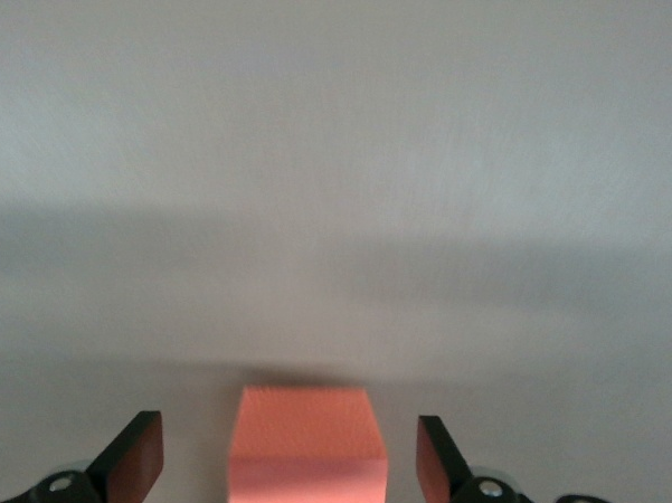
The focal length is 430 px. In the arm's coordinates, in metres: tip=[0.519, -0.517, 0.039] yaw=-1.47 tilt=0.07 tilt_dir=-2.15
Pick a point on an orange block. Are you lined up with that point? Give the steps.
Orange block: at (309, 458)
Where the gripper would land: (290, 436)
Error right in the image ≈ 0.006 m
Error up in the image ≈ -0.002 m
Image right, in the arm's axes = (cos(yaw), sin(yaw)) = (cos(-1.47), sin(-1.47)) = (0.101, -0.995)
Image up, in the arm's axes = (-sin(yaw), cos(yaw)) = (0.995, 0.101)
Move = error right × image right + error up × image up = 0.006 × (0.101, -0.995) + (-0.002) × (0.995, 0.101) = (-0.001, -0.006) m
Target = tip + move = (0.519, -0.517) + (-0.001, -0.006) = (0.518, -0.523) m
Distance to move = √((-0.001)² + (-0.006)²) = 0.006 m
Lined up (within 0.02 m)? 0.006 < 0.02, so yes
